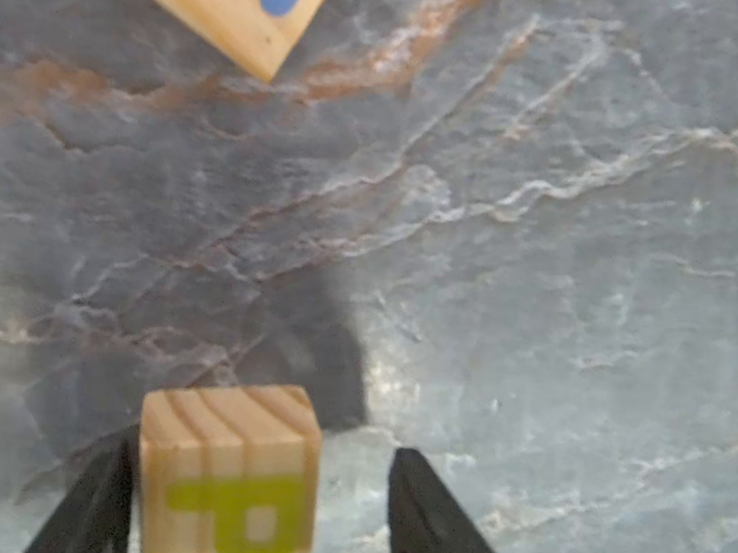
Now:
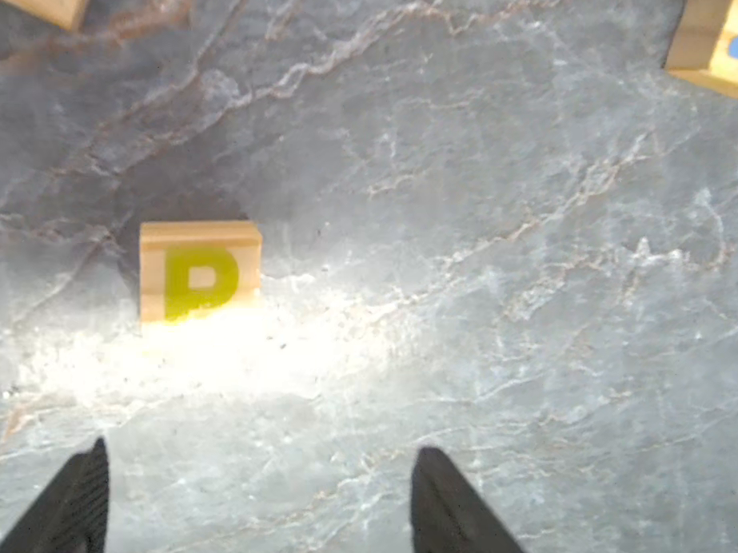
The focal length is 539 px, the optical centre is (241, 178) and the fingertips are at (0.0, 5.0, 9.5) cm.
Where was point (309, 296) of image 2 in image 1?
[462, 483]
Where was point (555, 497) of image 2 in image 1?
out of view
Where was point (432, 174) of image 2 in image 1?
[660, 356]
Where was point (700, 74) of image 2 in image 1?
out of view
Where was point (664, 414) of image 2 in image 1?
out of view
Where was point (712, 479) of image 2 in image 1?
out of view
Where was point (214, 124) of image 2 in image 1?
[405, 239]
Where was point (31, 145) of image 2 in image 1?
[151, 219]
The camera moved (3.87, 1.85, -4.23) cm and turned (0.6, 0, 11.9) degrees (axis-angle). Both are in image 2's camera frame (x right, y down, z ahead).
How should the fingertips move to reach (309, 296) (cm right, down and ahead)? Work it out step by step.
Same point in image 1: (462, 483)
Lens distortion: small
Corrected for the turn = (462, 483) rotated by (-0.6, 0, -11.9) degrees = (522, 438)
Shift in x = 522 − 309 = 213 px
Pixels from centre = 522 − 241 = 281 px
Depth = (focal length × move right − pixels from centre × move ahead) ÷ shift = (539 × 3.87 − 281 × (-4.23)) ÷ 213 = (2085.93 − (-1188.63)) ÷ 213 = 3274.56 ÷ 213 = 15.4 cm
Right of the camera ≈ 1.9 cm
Down from the camera ≈ 3.2 cm
From the fingertips = (right, down, depth) − fingertips = (1.9, 3.2, 15.4) − (0.0, 5.0, 9.5) = (1.9, -1.8, 5.9) cm
Between the fingers? no
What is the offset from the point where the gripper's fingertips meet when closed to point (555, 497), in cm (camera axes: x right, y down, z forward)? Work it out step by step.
Same point in image 1: out of view, so can't triangulate
Depth by eye ≈ 18.5 cm
Right of the camera ≈ 10.8 cm
Down from the camera ≈ 10.3 cm
From the fingertips = (right, down, depth) − fingertips = (10.8, 10.3, 18.5) − (0.0, 5.0, 9.5) = (10.8, 5.3, 9.0) cm
Between the fingers? no
